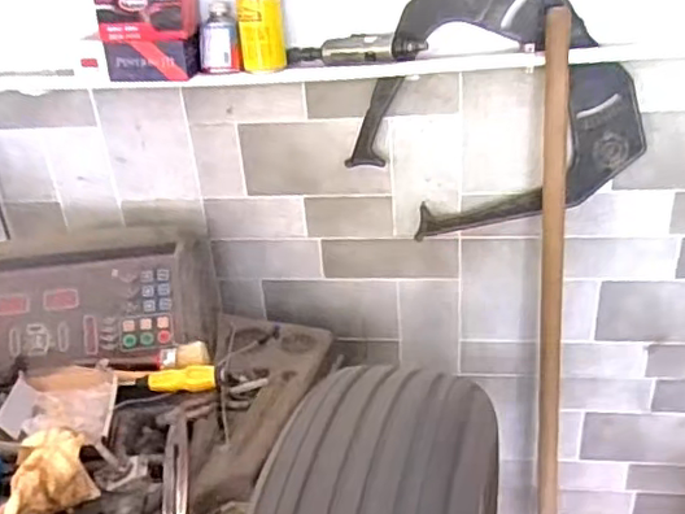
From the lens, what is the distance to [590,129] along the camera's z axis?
1.130 meters

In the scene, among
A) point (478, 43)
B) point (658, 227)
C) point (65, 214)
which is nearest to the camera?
point (478, 43)

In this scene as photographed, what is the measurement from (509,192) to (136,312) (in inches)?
24.62

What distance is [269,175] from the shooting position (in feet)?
4.066

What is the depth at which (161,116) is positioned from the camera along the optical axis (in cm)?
120.9

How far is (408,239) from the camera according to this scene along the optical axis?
125.9cm

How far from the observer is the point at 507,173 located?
46.56 inches

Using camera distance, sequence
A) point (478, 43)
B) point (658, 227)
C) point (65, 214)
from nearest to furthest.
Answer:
1. point (478, 43)
2. point (658, 227)
3. point (65, 214)

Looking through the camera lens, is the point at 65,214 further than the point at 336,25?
Yes

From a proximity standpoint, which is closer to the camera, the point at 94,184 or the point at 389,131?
the point at 389,131

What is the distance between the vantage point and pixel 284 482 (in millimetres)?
690

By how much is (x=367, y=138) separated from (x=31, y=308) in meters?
0.589

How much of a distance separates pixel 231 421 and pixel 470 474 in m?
0.462

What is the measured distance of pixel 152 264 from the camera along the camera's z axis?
1.180 metres

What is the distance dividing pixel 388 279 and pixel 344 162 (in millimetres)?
236

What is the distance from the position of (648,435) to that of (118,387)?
3.244 ft

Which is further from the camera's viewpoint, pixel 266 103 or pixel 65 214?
pixel 65 214

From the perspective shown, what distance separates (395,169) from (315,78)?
0.196m

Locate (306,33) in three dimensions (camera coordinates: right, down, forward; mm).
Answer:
(-56, -349, 1148)

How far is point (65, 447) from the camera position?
87.7 cm

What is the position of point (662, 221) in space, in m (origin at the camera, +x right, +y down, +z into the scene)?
(0.521, -0.058, 1.200)

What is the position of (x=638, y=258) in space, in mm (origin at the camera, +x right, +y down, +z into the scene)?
(496, 3, 1233)

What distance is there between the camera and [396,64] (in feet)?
3.662
